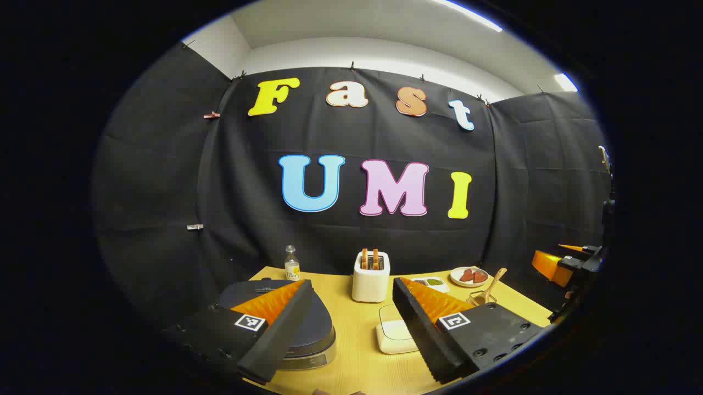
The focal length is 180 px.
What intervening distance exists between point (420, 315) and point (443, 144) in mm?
1012

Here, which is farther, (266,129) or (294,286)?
(266,129)

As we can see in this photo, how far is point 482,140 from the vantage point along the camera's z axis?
829 millimetres

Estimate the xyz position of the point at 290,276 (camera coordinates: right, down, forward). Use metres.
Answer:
(-0.257, 0.366, 0.654)

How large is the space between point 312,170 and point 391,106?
60.3 centimetres

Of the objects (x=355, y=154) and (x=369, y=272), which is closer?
(x=369, y=272)

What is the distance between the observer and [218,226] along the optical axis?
751mm

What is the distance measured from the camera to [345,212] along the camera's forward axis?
0.837 metres

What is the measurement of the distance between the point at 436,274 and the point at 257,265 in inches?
37.52

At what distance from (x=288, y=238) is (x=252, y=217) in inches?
8.87

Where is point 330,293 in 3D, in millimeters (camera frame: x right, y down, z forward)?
(-82, 418, 606)

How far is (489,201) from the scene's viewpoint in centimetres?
85.7

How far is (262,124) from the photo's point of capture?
2.705 feet

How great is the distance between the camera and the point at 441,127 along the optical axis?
2.747 ft

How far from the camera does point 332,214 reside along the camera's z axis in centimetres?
83.3

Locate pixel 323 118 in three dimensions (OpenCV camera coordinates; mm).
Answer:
(-149, -504, 836)

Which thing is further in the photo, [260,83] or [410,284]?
[260,83]

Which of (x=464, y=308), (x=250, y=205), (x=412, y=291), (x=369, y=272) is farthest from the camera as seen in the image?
(x=250, y=205)

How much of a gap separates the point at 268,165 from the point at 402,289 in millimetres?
903

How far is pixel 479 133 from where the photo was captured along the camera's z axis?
2.702 feet

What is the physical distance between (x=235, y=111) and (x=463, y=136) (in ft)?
4.654

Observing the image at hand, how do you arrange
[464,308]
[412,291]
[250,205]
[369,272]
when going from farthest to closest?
1. [250,205]
2. [369,272]
3. [412,291]
4. [464,308]

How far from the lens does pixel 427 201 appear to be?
855 millimetres
